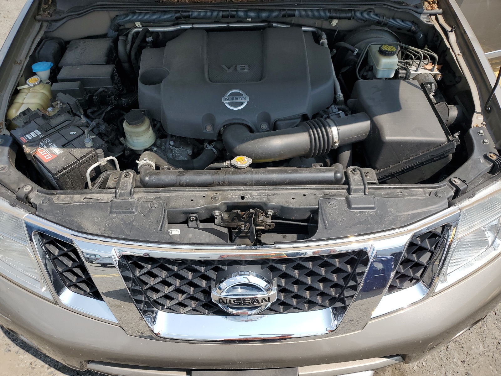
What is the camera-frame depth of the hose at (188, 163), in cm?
124.1
